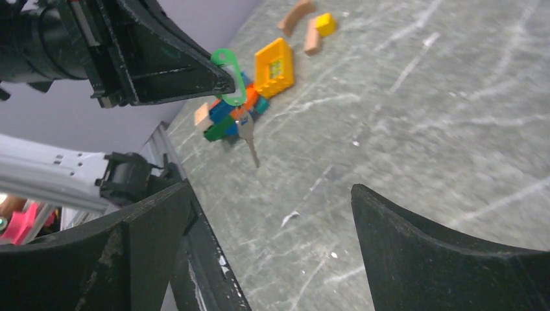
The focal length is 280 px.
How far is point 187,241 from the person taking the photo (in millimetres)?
504

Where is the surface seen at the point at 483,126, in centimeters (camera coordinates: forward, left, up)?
(28.2, -20.6, 2.9)

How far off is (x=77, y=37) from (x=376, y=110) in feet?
1.052

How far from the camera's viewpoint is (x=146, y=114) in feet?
2.505

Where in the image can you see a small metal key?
(246, 127)

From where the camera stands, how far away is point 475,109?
29.3 centimetres

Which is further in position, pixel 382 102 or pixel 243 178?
pixel 243 178

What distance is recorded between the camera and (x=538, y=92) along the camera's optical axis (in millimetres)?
264

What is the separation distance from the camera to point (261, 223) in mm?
415

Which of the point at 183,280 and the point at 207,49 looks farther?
the point at 207,49

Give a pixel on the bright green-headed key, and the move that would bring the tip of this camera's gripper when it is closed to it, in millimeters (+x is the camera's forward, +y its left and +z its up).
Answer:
(233, 100), offset (95, 34, 66)

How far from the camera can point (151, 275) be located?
105 mm

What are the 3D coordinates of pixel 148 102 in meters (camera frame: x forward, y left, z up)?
(0.231, 0.109, 0.043)

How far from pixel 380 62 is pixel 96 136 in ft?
2.321

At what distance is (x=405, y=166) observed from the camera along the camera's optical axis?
316 millimetres

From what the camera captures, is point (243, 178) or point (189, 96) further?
point (243, 178)

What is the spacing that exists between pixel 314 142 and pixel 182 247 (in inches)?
11.92

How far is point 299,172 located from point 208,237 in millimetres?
200

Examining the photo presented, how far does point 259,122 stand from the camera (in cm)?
51.5
